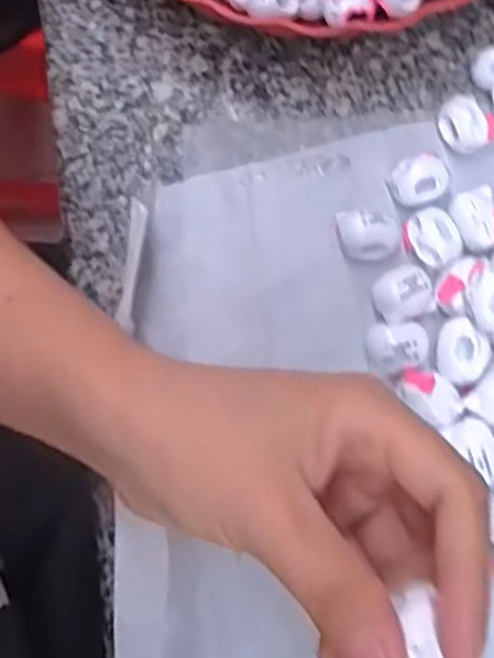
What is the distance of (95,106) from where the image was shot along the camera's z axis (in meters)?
0.34

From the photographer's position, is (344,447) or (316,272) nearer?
(344,447)

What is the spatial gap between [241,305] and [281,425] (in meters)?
0.12

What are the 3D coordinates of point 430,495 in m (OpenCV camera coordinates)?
(0.047, 0.040, 0.200)

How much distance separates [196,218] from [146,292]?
0.04m

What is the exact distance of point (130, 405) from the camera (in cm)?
22.3

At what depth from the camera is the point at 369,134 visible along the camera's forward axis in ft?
1.07

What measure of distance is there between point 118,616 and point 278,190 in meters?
0.18

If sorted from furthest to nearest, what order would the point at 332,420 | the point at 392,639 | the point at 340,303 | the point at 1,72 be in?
the point at 1,72, the point at 340,303, the point at 332,420, the point at 392,639

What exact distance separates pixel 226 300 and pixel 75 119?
0.370 feet

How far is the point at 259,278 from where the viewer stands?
0.33m

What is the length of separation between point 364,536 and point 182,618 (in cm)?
10.2

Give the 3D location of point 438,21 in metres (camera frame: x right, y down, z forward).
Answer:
(0.093, -0.148, 0.333)

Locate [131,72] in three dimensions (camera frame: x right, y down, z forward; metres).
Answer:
(-0.056, -0.124, 0.345)

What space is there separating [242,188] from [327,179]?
3.8 cm

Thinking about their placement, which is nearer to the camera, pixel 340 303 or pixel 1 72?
pixel 340 303

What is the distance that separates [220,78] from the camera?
341 mm

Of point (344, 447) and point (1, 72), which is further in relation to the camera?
point (1, 72)

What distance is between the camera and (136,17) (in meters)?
0.35

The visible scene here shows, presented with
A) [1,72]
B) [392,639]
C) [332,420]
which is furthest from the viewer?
[1,72]

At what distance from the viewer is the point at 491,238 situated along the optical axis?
302 millimetres

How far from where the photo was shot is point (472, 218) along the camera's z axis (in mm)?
302

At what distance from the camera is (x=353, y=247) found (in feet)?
1.01
